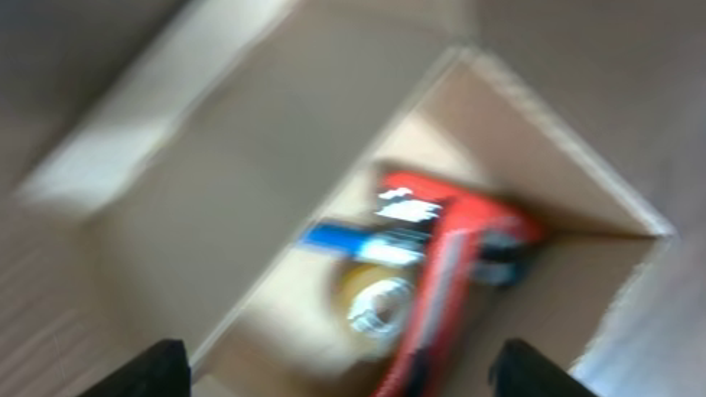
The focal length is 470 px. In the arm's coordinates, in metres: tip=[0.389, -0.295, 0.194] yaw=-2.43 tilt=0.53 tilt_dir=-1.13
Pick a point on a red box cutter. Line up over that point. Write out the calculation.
Red box cutter: at (425, 198)
Spot straight below the gripper: (282, 271)
Error right in the image ≈ 0.087 m
Error up in the image ≈ 0.045 m
Image right, in the arm's axes = (cos(yaw), sin(yaw)) = (cos(-2.43), sin(-2.43)) = (-0.757, -0.653)
Image up, in the arm's axes = (-sin(yaw), cos(yaw)) = (0.653, -0.757)
Move = error right · image right + error up · image up = 0.087 · (-0.757, -0.653) + 0.045 · (0.653, -0.757) = (-0.036, -0.091) m
Goal = tip + move = (0.389, -0.295) + (-0.036, -0.091) = (0.353, -0.386) m
Length of the move = √((-0.036)² + (-0.091)²) = 0.098 m
Already lined up (within 0.02 m)? 0.098 ≥ 0.02, so no
